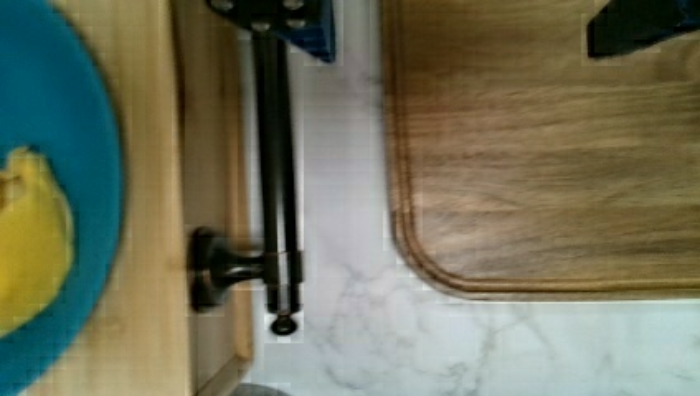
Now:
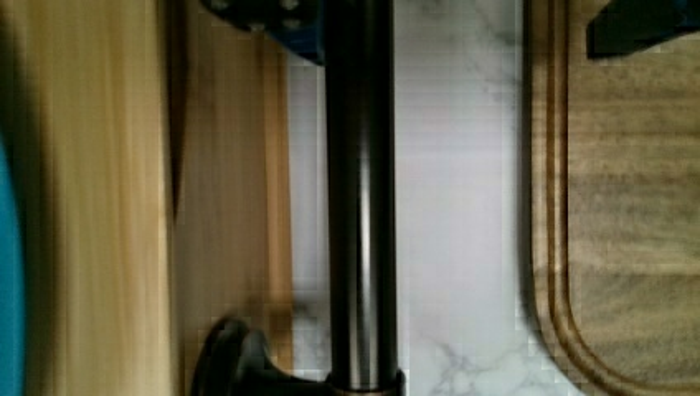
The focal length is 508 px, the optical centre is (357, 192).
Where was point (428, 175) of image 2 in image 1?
[332, 162]
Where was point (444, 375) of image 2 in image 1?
[348, 284]
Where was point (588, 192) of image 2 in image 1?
[421, 165]
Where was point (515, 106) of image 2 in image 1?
[379, 120]
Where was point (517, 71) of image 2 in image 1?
[381, 98]
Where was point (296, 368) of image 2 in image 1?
[254, 287]
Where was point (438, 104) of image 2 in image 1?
[336, 119]
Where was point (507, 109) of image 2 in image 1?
[376, 120]
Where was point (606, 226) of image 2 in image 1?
[433, 185]
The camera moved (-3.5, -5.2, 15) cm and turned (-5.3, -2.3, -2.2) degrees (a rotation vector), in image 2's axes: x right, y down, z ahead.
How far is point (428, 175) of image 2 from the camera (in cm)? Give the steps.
Same point in image 1: (332, 162)
Lens distortion: small
Without the rotation = (332, 162) rotated by (5.3, 2.3, 2.2) degrees = (354, 114)
Parallax in x = 354 - 428 = -74 px
Pixels from centre = 354 - 357 = -3 px
Depth = (focal length * move right - pixels from centre * move ahead) / parallax = (508 * (-3.5) - (-3) * 15) / (-74) = (-1778 - (-45)) / (-74) = -1733 / (-74) = 23.4 cm
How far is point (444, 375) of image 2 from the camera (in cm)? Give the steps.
Same point in image 1: (348, 284)
Lens distortion: small
Without the rotation = (348, 284) rotated by (5.3, 2.3, 2.2) degrees = (366, 236)
Parallax in y = 236 - 375 = -139 px
Pixels from centre = 236 - 192 = 44 px
Depth = (focal length * move down - pixels from centre * move ahead) / parallax = (508 * (-5.2) - 44 * 15) / (-139) = (-2641.6 - 660) / (-139) = -3301.6 / (-139) = 23.8 cm
